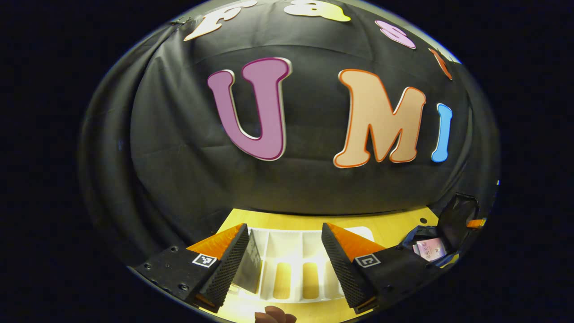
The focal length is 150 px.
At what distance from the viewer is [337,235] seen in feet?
0.362

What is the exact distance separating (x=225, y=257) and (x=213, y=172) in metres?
0.454

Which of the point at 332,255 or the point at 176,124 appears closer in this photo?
the point at 332,255

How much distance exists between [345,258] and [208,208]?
2.016 feet

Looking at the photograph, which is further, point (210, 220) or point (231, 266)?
point (210, 220)

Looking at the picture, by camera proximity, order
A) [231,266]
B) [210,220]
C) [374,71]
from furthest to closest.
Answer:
1. [210,220]
2. [374,71]
3. [231,266]

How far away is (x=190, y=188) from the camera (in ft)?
1.535

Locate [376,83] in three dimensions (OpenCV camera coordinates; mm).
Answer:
(221, -224, 249)

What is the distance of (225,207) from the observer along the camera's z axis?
55.0cm

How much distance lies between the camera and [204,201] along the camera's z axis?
0.510 m

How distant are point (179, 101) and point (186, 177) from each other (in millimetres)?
319

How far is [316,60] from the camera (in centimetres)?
26.2

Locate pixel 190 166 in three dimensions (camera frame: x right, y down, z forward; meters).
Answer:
(-0.356, 0.013, 0.443)

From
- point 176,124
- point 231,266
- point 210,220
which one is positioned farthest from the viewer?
point 210,220

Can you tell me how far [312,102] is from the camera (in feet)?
1.042

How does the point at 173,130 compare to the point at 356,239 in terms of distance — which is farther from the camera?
the point at 173,130

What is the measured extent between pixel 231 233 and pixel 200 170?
0.441 metres

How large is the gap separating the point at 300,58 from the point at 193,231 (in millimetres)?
819

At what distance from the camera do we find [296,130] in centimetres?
35.0

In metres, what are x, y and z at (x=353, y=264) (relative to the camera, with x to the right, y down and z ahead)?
(0.043, 0.073, 0.062)

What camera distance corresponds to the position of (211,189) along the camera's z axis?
0.500 m

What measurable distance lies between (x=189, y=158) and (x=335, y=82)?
0.532 meters

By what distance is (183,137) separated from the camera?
0.395 m
